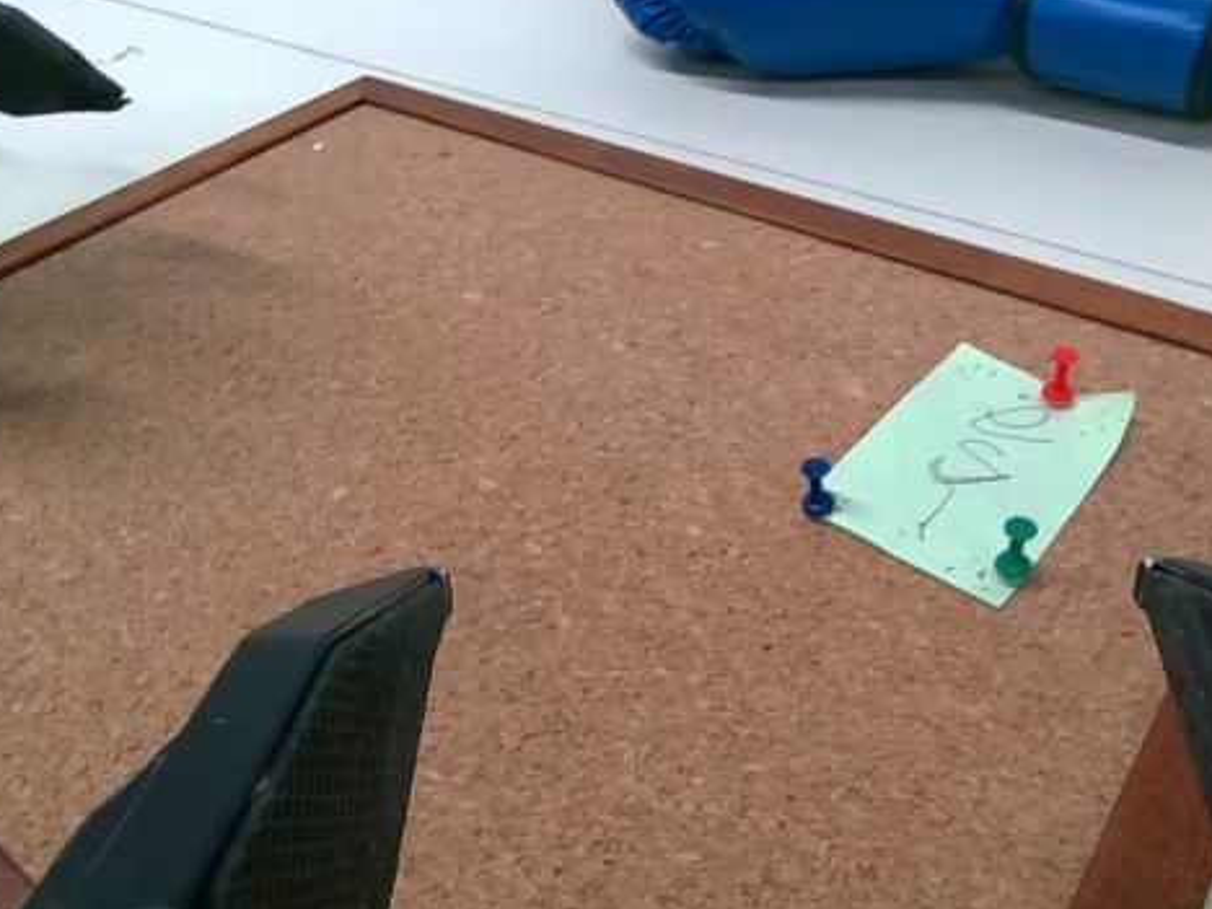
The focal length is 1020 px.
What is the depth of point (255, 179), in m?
0.367
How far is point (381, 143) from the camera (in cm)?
38.5
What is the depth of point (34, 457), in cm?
25.7
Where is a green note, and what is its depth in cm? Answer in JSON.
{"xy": [980, 475], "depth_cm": 24.2}
